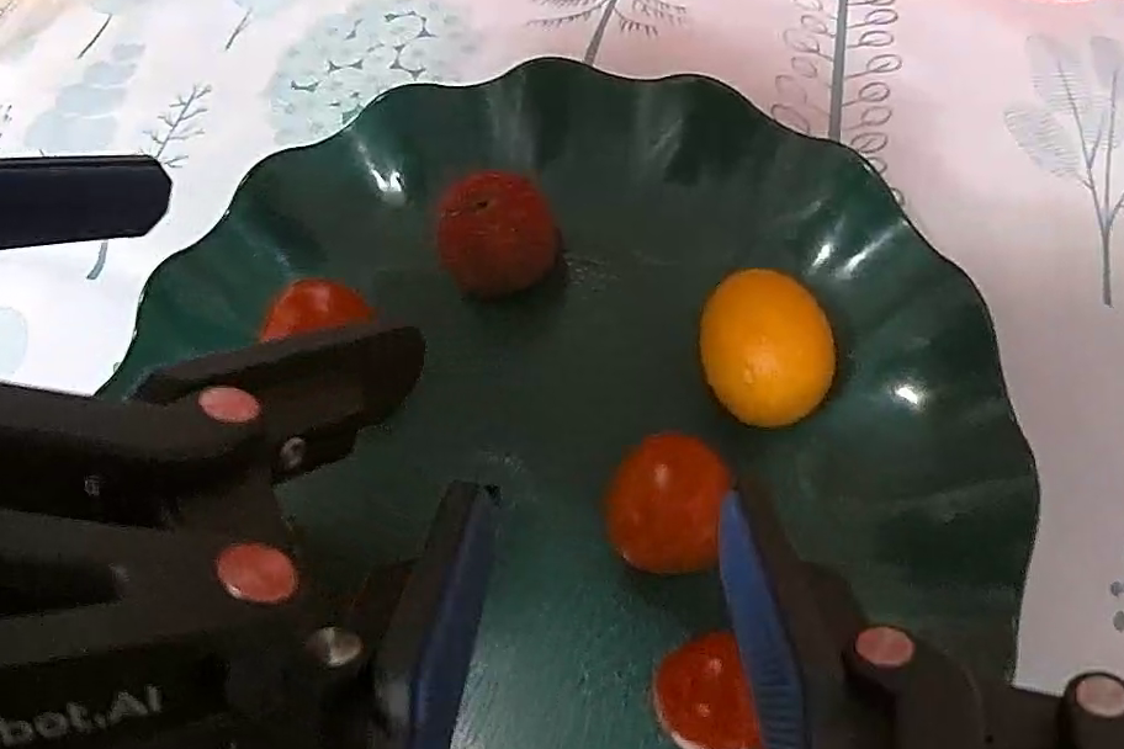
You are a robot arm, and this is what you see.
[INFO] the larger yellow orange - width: 3.0 cm
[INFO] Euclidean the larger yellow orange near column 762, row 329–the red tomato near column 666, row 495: 4.2 cm
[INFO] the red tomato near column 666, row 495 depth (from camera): 15.1 cm
